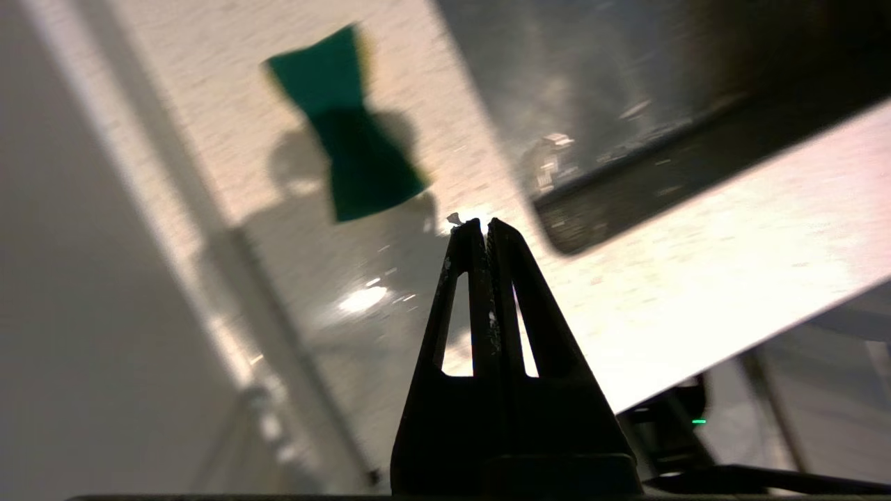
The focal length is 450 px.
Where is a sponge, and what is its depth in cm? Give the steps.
Location: (348, 132)
Edges: (311, 46), (383, 210)
Size in the image = sqrt((383 - 311)**2 + (210 - 46)**2) = 179 px
Actual size ~ 9.7 cm
Depth = focal length * actual size / size in the image = 450 * 9.7 / 179 = 24.4 cm
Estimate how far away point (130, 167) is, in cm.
20.7
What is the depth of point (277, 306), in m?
0.261
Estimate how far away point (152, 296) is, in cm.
18.6
